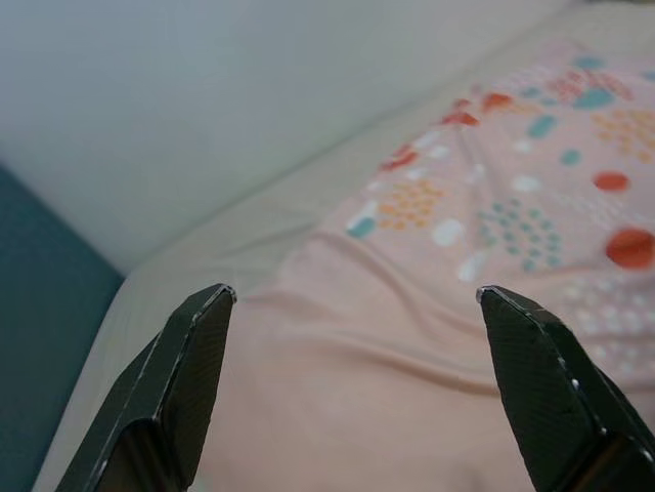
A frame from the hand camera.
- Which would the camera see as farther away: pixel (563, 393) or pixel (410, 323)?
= pixel (410, 323)
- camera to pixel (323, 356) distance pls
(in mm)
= 294
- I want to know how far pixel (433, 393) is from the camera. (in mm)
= 248
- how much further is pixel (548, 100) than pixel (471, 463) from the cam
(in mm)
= 183
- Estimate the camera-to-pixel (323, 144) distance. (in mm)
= 931
